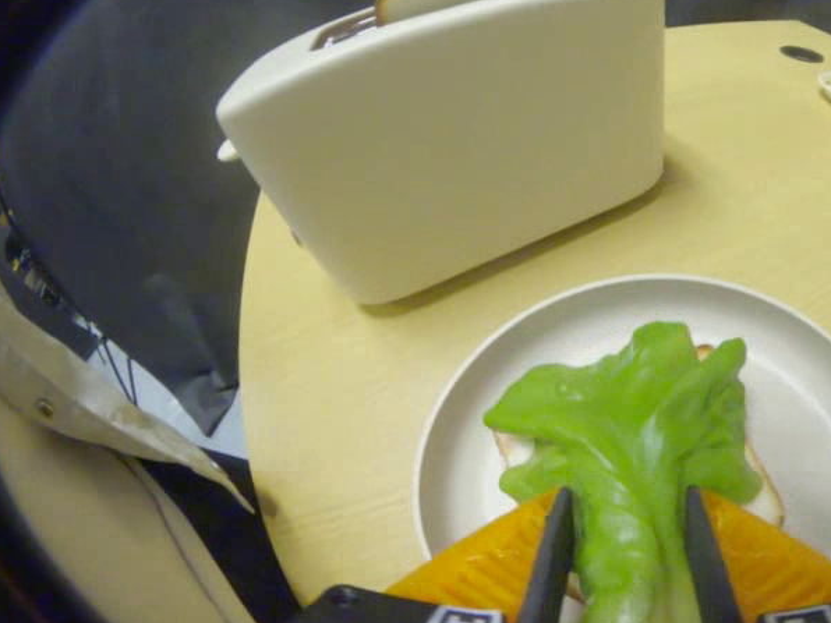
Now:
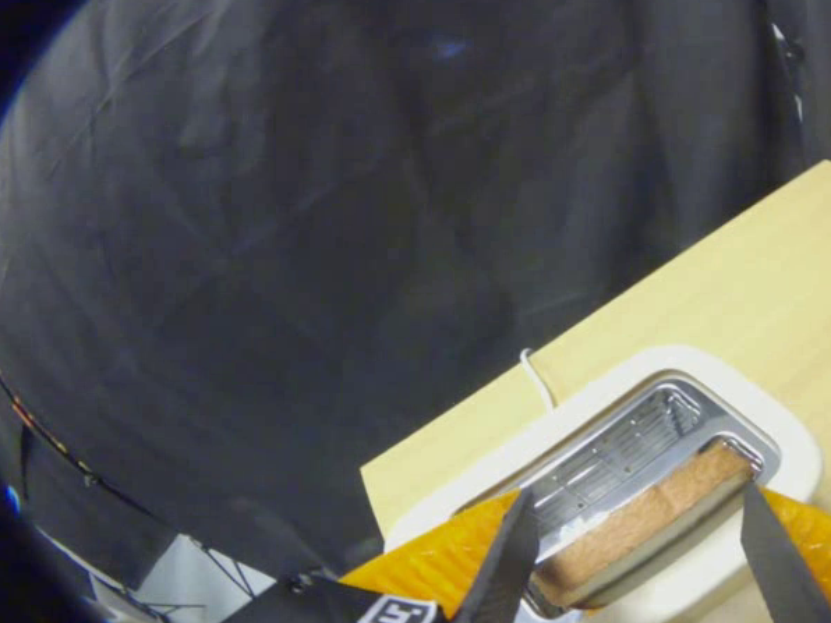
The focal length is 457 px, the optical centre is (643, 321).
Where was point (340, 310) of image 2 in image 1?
hidden
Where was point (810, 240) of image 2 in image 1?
[755, 46]
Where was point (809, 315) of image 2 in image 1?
[727, 80]
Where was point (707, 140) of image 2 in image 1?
out of view
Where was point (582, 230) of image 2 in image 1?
hidden
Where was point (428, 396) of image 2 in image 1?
hidden
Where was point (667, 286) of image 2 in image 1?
hidden
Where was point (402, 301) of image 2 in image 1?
hidden
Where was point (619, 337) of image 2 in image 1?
hidden
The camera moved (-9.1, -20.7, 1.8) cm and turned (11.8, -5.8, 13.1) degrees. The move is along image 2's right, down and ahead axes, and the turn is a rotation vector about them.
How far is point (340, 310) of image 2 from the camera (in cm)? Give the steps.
In image 1: hidden, so can't triangulate
Estimated depth ≈ 59.0 cm
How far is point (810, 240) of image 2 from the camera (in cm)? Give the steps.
In image 1: (755, 46)
Lens distortion: too large to triangulate
Estimated depth ≈ 50.7 cm
